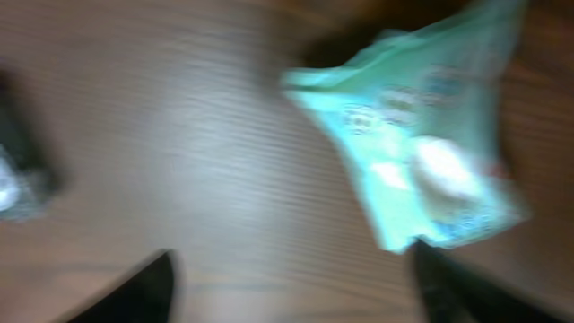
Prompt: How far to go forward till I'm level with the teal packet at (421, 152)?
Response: About 4.1 cm

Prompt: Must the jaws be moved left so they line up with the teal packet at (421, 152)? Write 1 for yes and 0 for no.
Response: 0

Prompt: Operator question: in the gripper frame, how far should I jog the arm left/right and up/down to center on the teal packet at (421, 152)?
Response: Right by 5.7 cm, then up by 2.3 cm

